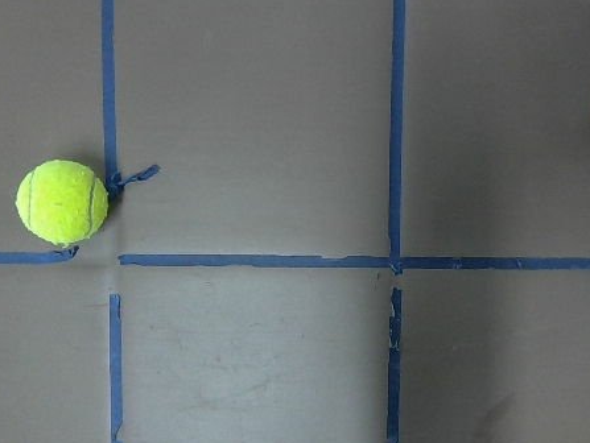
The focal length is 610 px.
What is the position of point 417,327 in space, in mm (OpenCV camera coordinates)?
(105, 91, 516)

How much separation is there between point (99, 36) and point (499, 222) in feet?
1.21

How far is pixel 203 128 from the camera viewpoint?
0.52 m

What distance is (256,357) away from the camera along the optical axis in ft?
1.73

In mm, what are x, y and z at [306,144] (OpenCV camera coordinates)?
(10, -65, 516)

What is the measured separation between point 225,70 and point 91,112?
0.12m

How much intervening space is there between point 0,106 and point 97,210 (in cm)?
13.3

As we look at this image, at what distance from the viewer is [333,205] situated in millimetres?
516

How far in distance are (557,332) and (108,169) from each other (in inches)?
16.01

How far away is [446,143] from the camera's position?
1.666ft

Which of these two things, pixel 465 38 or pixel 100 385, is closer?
pixel 465 38

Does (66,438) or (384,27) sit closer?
(384,27)

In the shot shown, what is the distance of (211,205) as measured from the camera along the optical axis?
20.60 inches

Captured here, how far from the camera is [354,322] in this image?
1.705 feet

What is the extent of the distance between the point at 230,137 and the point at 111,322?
189mm

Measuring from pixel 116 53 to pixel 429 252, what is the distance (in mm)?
310

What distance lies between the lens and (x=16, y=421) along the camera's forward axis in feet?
1.78

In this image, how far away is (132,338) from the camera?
1.749ft

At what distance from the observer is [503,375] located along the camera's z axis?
513 millimetres

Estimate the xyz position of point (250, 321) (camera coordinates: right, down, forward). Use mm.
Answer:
(-39, 86, 526)
